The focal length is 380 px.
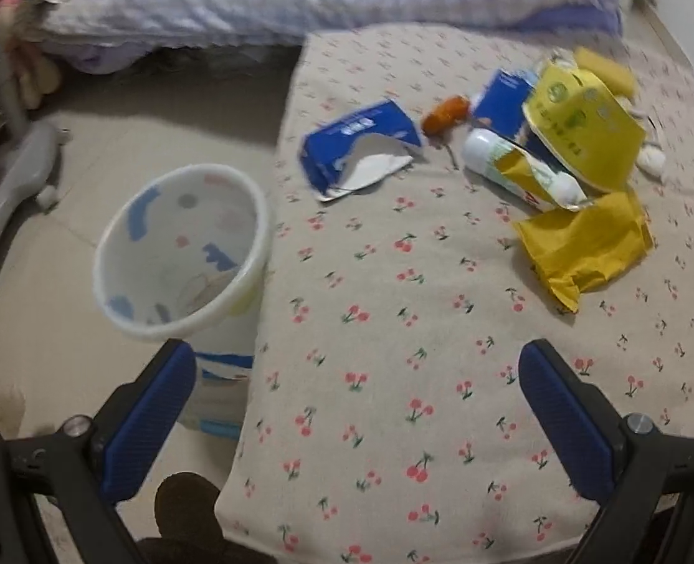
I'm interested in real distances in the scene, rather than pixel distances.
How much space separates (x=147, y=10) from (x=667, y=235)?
1.04 meters

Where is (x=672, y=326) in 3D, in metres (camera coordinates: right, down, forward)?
(0.252, 0.044, 0.218)

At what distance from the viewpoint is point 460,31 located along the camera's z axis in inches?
17.15

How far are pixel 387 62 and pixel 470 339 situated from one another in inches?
13.49

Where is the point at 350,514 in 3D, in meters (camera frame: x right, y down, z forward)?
(0.001, 0.137, 0.195)

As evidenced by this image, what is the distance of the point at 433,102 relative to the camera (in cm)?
35.7

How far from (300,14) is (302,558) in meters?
0.72

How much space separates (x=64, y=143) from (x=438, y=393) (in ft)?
4.28

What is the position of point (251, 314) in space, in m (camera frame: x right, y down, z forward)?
(-0.080, 0.028, 0.316)

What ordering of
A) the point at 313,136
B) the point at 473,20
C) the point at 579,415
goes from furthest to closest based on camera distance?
the point at 473,20 > the point at 313,136 > the point at 579,415

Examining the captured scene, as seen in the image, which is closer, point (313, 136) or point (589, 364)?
point (589, 364)

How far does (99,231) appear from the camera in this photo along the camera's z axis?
0.74 meters

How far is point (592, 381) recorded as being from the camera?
0.21 m

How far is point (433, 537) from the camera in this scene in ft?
0.59

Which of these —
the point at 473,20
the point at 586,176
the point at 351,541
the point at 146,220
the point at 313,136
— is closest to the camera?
the point at 351,541

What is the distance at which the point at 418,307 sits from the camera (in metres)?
0.25

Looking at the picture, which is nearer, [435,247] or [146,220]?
[435,247]

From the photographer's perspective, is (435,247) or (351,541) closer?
(351,541)

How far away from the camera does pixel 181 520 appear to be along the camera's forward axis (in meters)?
0.39

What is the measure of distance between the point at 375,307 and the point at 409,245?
55mm

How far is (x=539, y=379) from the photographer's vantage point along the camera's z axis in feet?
0.31

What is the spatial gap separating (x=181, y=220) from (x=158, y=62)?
104.2 cm

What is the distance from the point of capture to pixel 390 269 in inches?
10.57
